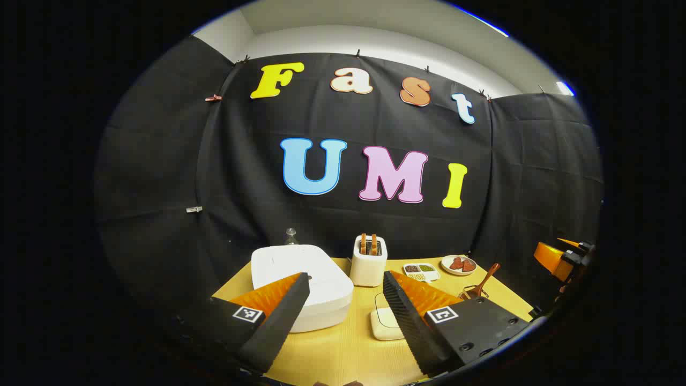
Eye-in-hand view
Depth of point 223,261 from the viewer in centimetres? Answer in JSON. -> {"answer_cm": 76}
Depth of point 417,243 from the viewer in centimetres? Answer in JSON. -> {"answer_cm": 84}
Depth of the white rice cooker at 327,291 from the viewer in centimetres? Answer in JSON. -> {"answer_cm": 32}
Depth of point 299,80 from the viewer in centimetres? Answer in JSON. -> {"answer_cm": 74}
